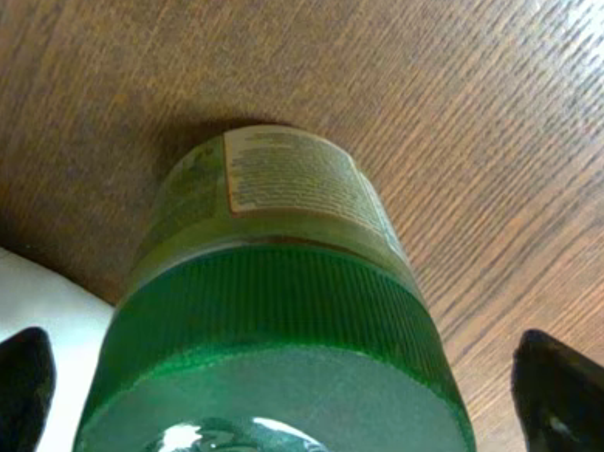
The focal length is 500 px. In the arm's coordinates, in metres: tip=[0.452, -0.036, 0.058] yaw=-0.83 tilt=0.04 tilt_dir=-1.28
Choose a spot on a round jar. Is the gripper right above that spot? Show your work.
Round jar: at (285, 183)
Spot straight below the gripper: (276, 357)
Offset right in the image ≈ 0.002 m
Offset up in the image ≈ 0.023 m
Image right, in the arm's axes = (cos(yaw), sin(yaw)) = (cos(-0.83), sin(-0.83)) = (0.675, -0.738)
Image up, in the arm's axes = (-sin(yaw), cos(yaw)) = (0.738, 0.675)
Move = offset right * image right + offset up * image up = 0.002 * (0.675, -0.738) + 0.023 * (0.738, 0.675) = (0.018, 0.014) m
Goal = tip + move = (0.452, -0.036) + (0.018, 0.014) = (0.470, -0.022) m
Distance to move = sqrt(0.018^2 + 0.014^2) = 0.023 m
Lined up (within 0.02 m)? 0.023 >= 0.02, so no
